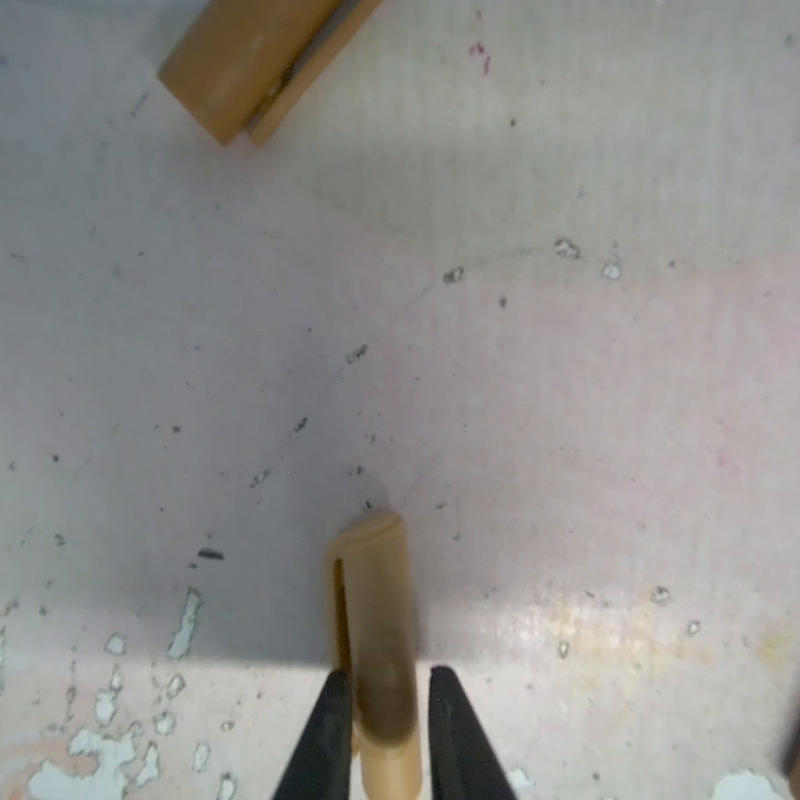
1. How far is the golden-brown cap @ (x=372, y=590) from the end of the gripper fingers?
About 0.019 metres straight-line.
